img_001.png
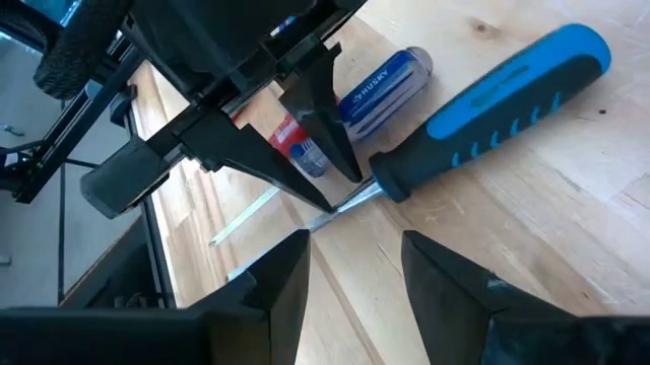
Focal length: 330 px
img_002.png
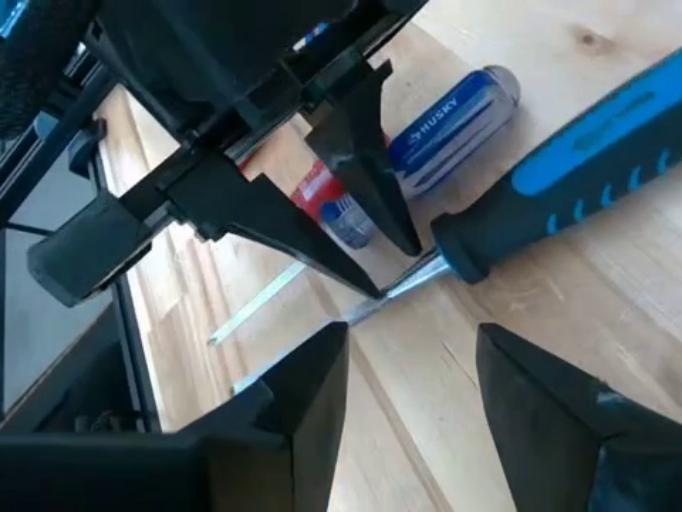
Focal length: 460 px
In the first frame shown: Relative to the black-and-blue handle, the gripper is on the left.
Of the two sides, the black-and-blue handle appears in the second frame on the right.
